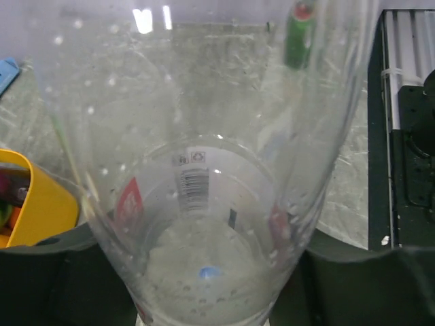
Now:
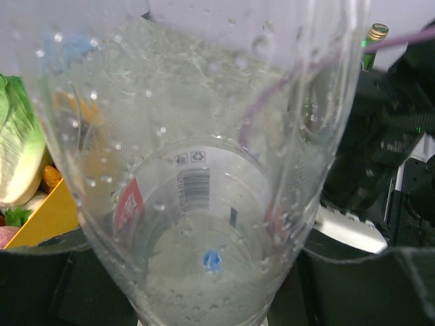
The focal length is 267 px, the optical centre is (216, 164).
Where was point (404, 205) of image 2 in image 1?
[408, 145]
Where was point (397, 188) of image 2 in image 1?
[395, 126]
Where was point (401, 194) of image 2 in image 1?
[401, 133]
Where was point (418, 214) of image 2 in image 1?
[425, 153]
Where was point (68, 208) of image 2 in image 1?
hidden
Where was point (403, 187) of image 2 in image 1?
[402, 123]
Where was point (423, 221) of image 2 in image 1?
[432, 158]
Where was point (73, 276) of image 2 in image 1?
on the gripper
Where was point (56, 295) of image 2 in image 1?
on the gripper
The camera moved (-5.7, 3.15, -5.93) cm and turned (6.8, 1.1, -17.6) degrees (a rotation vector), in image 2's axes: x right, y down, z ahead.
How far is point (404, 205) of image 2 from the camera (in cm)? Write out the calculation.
In image 1: (408, 145)
Lens distortion: small
With the camera's turn undone = (408, 145) rotated by (-6.8, -1.1, 17.6) degrees = (395, 234)
Shift in y = 234 - 205 = 29 px
Pixels from centre = 234 - 164 = 70 px
Depth = (focal length * move down - pixels from centre * move ahead) / shift = (267 * 3.15 - 70 * (-5.93)) / 29 = (841.05 - (-415.1)) / 29 = 1256.15 / 29 = 43.3 cm
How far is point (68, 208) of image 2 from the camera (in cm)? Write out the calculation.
In image 1: hidden, so can't triangulate
Depth ~ 34.9 cm
